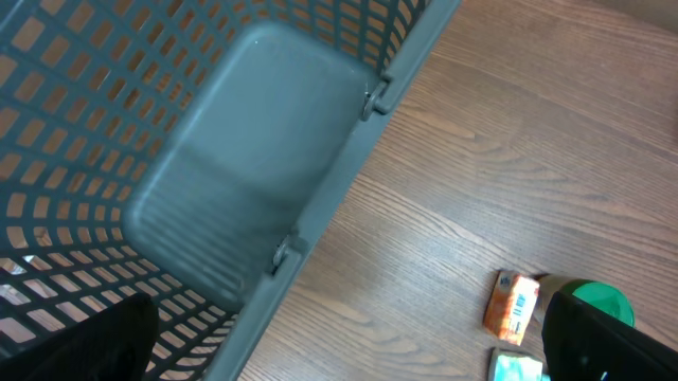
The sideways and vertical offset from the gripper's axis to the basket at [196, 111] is 7.7 inches left and 1.4 inches down.
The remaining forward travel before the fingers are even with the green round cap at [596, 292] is 7.8 inches.
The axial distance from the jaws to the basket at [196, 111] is 15.5 inches.
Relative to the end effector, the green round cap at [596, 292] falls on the right.
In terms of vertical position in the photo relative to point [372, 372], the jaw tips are further up.
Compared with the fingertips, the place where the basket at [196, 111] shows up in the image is higher.
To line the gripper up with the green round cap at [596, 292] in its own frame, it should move 10.4 inches right and 6.9 inches down.
